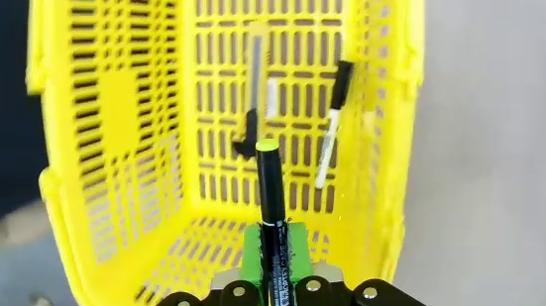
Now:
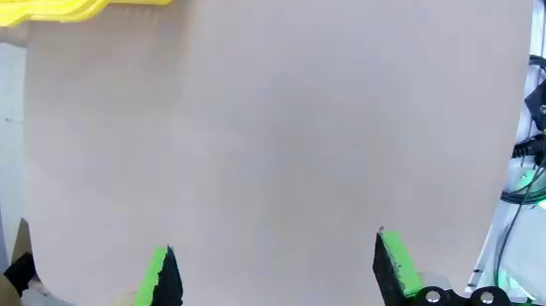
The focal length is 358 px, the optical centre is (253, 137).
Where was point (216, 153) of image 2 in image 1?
out of view
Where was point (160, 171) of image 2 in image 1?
out of view
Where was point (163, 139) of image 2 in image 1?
out of view
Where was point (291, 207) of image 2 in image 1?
out of view
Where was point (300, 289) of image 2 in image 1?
out of view
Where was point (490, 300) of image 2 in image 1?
on the gripper
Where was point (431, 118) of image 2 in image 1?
[537, 278]
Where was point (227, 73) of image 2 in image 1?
hidden
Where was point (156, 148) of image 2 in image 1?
out of view
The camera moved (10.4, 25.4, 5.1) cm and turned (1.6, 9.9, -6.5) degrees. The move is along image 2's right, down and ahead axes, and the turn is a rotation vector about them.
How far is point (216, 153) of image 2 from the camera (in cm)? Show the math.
In image 1: out of view, so can't triangulate
Estimated depth: about 37.6 cm
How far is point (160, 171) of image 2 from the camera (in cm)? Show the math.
In image 1: out of view, so can't triangulate
Estimated depth: about 39.0 cm
